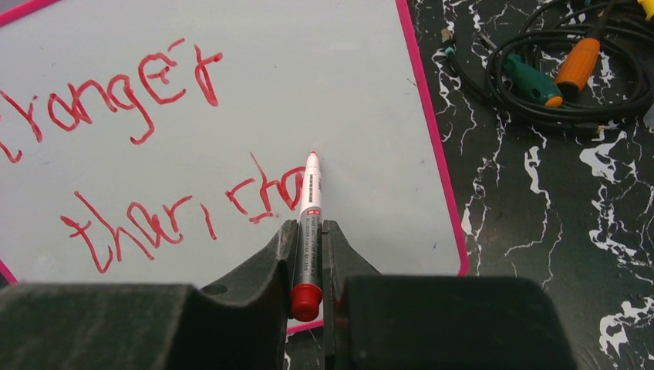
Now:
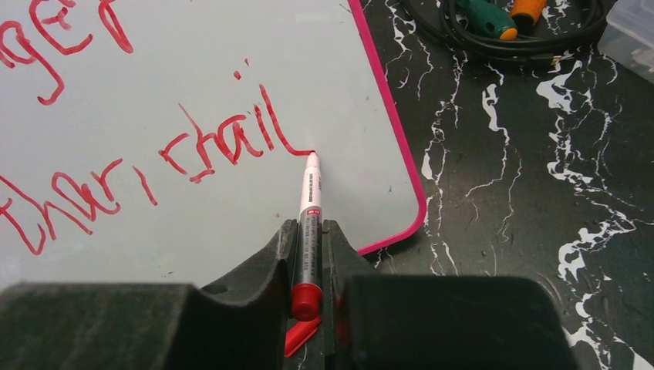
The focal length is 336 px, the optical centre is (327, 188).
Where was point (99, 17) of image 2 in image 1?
[194, 75]
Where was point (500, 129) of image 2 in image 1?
[542, 192]
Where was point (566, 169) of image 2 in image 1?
[609, 238]
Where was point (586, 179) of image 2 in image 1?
[630, 251]
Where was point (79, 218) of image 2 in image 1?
[145, 244]
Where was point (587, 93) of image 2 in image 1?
[631, 165]
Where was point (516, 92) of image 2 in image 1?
[559, 156]
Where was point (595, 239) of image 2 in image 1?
[638, 314]
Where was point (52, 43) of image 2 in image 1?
[151, 94]
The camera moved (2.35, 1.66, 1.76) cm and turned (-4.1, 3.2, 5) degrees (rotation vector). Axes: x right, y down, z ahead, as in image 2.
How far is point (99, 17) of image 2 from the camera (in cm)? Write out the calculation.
Match in image 1: (194, 75)
Lens distortion: small
With the camera's turn undone = (194, 75) rotated by (4.1, -3.2, -5) degrees = (157, 58)
Shift in x = 157 − 99 = 58 px
Pixels from centre = 157 − 327 = -170 px
Depth = (focal length × move right − pixels from centre × move ahead) / shift = (336 × 2.35 − (-170) × 1.76) / 58 = (789.6 − (-299.2)) / 58 = 1088.8 / 58 = 18.8 cm
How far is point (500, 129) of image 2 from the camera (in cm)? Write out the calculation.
Match in image 1: (542, 192)
Lens distortion: small
With the camera's turn undone = (542, 192) rotated by (4.1, -3.2, -5) degrees = (516, 151)
Shift in y = 151 − 129 = 22 px
Pixels from centre = 151 − 188 = -37 px
Depth = (focal length × move down − pixels from centre × move ahead) / shift = (336 × 1.66 − (-37) × 1.76) / 22 = (557.76 − (-65.12)) / 22 = 622.88 / 22 = 28.3 cm
